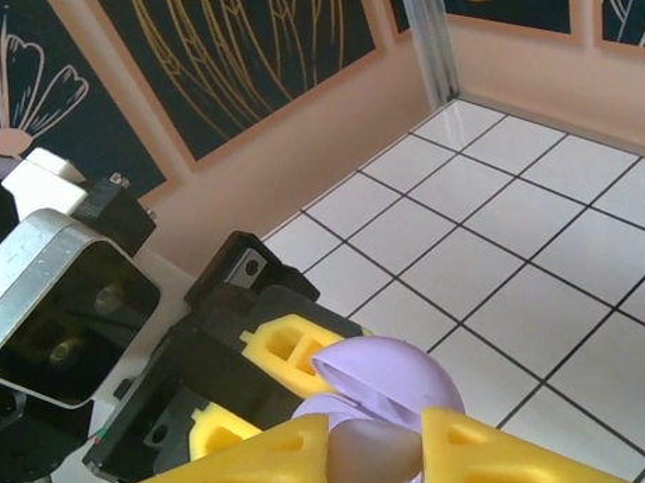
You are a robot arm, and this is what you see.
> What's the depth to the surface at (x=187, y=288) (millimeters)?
around 205 millimeters
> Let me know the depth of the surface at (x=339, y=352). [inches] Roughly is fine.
around 6 inches
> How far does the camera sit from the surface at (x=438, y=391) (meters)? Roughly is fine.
around 0.13 meters
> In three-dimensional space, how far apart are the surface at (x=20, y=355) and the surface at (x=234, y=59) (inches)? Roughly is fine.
around 24 inches
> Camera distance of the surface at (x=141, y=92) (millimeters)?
around 655 millimeters
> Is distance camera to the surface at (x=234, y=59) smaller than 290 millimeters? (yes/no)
no
